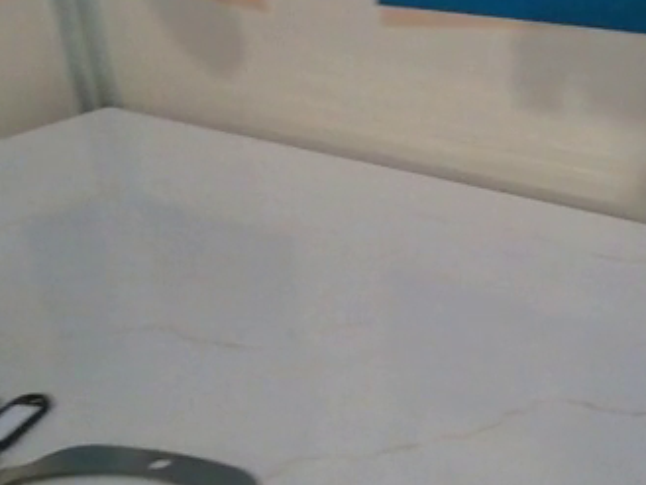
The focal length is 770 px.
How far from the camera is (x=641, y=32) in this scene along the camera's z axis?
0.547 meters

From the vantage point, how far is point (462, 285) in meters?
0.493

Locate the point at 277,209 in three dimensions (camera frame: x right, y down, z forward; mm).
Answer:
(-34, -25, 624)

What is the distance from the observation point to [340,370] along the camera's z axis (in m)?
0.419

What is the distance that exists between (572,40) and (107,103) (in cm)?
57.5

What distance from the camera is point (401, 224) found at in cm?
58.2

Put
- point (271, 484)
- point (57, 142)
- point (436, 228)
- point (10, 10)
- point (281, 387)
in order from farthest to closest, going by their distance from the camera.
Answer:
point (10, 10), point (57, 142), point (436, 228), point (281, 387), point (271, 484)

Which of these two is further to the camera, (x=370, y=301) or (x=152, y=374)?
(x=370, y=301)

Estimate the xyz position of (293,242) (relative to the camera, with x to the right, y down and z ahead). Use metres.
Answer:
(-0.020, 0.001, 0.569)

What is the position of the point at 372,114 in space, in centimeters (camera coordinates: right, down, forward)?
(4.7, -11.6, 72.7)

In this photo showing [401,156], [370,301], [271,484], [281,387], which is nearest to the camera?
[271,484]

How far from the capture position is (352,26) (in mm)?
707

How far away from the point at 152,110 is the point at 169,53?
80mm

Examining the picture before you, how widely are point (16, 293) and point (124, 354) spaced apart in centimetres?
11.6

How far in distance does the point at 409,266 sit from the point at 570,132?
7.65 inches

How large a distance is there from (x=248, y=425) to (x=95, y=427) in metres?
0.076

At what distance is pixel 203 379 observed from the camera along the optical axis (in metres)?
0.420

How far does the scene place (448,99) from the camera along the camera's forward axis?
2.195 feet

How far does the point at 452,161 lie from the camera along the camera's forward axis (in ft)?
2.258

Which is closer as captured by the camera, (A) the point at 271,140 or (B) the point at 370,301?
(B) the point at 370,301

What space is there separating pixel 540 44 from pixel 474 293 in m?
0.232

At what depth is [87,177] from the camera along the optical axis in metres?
0.718

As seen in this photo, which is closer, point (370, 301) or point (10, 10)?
point (370, 301)
